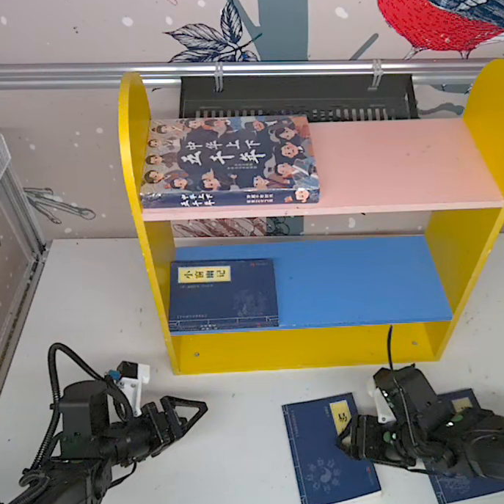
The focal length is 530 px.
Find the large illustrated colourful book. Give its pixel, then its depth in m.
(192, 161), 0.731 m
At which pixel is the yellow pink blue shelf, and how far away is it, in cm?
(343, 301), 92.3 cm
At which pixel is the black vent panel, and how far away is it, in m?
(392, 97), 0.929 m
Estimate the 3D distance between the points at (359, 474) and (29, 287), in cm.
83.1
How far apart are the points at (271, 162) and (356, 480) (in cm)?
51.0
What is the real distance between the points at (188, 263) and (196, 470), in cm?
35.5
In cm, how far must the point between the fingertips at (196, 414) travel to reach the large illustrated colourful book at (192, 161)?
40.3
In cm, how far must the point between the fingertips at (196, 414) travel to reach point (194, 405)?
4.5
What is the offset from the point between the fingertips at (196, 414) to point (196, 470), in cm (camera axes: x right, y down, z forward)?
-0.3, 9.8, 2.2
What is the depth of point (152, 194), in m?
0.685
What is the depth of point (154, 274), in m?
0.791
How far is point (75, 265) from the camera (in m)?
1.217
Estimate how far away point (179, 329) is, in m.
0.892
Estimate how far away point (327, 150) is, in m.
0.793
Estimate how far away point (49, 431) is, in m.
0.697
